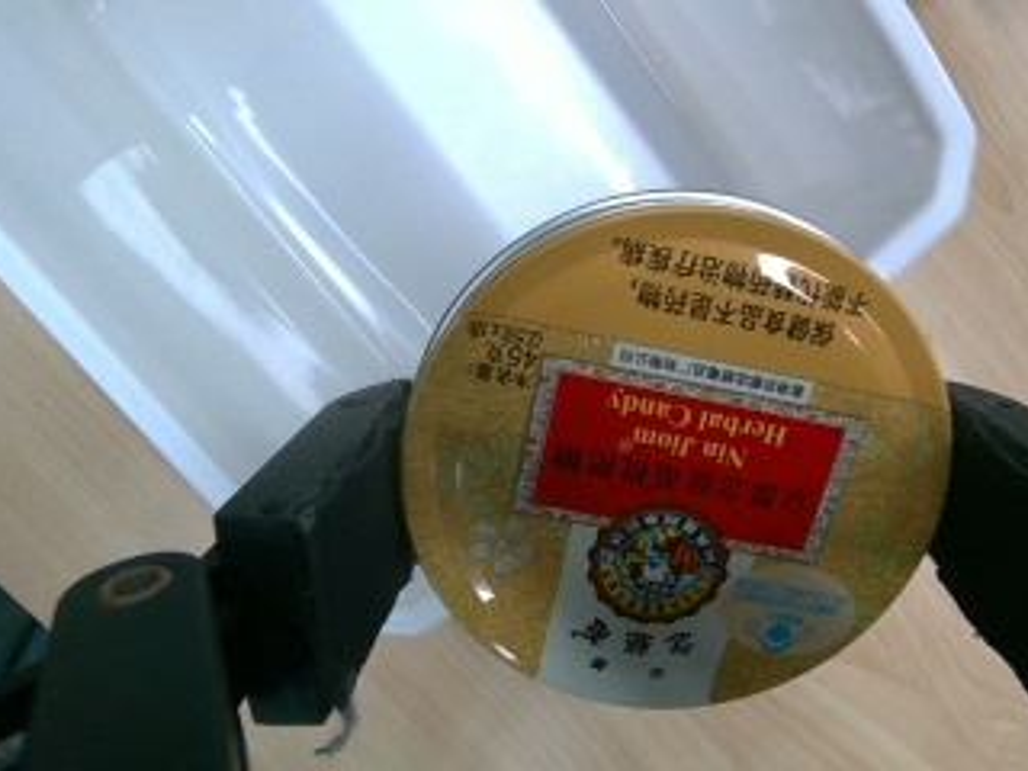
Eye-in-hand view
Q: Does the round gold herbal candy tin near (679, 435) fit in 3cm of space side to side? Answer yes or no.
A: No
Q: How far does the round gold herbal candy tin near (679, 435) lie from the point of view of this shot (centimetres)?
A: 7.4cm
